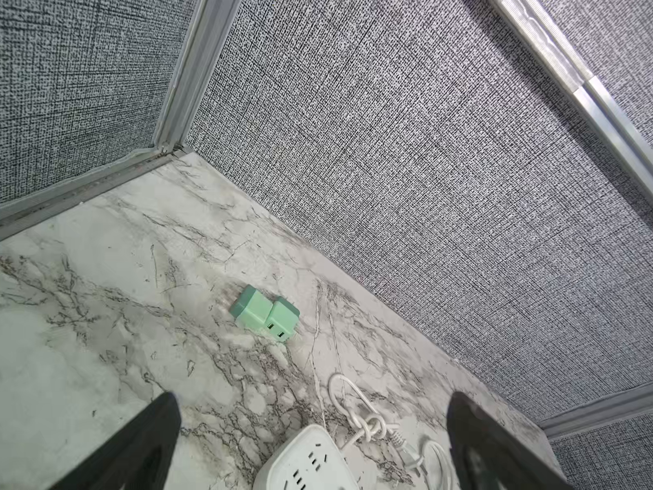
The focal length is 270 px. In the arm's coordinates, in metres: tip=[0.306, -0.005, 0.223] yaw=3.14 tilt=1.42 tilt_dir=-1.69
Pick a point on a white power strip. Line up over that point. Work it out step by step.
White power strip: pixel (308, 465)
Spot straight below the gripper: below the picture
Gap right in the picture ~ 0.130 m
Gap up in the picture ~ 0.044 m
Picture right, in the arm's axes = (cos(yaw), sin(yaw)) = (cos(3.14), sin(3.14)) = (-1.000, 0.002)
Picture up, in the arm's axes = (-sin(yaw), cos(yaw)) = (-0.002, -1.000)
Move = gap right * picture right + gap up * picture up = 0.130 * (-1.000, 0.002) + 0.044 * (-0.002, -1.000) = (-0.130, -0.044) m
Goal = tip + move = (0.306, -0.005) + (-0.130, -0.044) = (0.176, -0.049) m
Distance to move = sqrt((-0.130)**2 + (-0.044)**2) = 0.137 m
Lined up before the move (within 0.02 m)? 0.137 >= 0.02, so no
